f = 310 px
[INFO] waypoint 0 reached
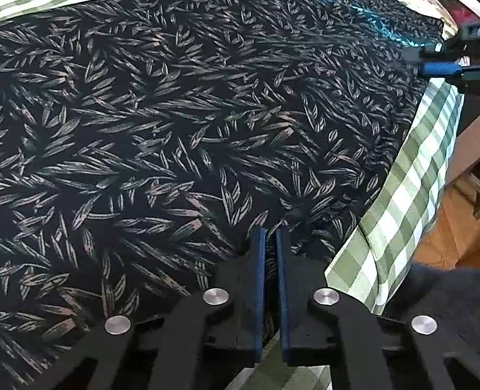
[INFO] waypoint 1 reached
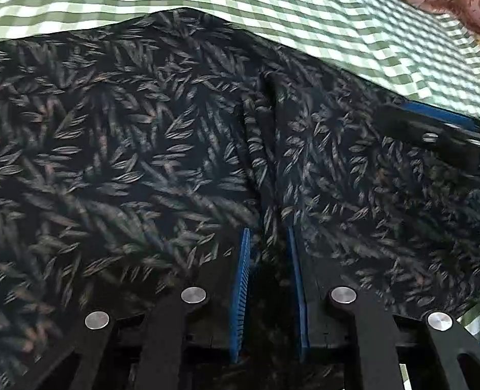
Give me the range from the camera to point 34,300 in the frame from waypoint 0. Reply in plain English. The depth of point 34,300 in the frame from waypoint 0 is 94 mm.
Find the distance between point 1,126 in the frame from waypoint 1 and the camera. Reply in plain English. Seen from the camera, point 1,126 in the frame from waypoint 1 lies at a depth of 129 mm.
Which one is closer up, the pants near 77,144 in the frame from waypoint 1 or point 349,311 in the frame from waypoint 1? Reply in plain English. Between the pants near 77,144 in the frame from waypoint 1 and point 349,311 in the frame from waypoint 1, the lens is nearest to point 349,311 in the frame from waypoint 1.
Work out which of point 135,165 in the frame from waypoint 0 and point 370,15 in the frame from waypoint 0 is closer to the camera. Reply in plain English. Of point 370,15 in the frame from waypoint 0 and point 135,165 in the frame from waypoint 0, the one nearer the lens is point 135,165 in the frame from waypoint 0.
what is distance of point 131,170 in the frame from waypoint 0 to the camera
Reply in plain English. The distance between the lens and point 131,170 in the frame from waypoint 0 is 132 mm.
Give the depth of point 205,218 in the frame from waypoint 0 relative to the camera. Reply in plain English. The image puts point 205,218 in the frame from waypoint 0 at a depth of 130 mm.
